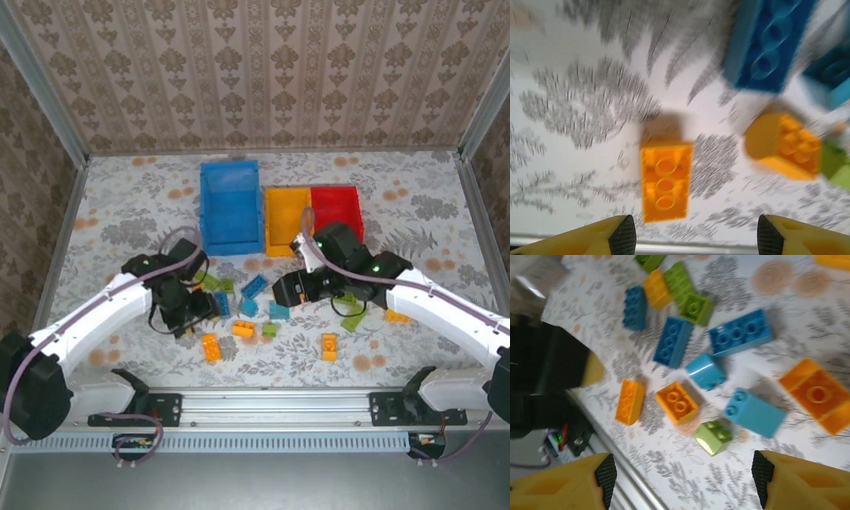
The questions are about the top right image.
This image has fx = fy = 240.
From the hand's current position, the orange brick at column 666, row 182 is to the left.
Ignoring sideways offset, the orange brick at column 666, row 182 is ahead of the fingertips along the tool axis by 6 cm.
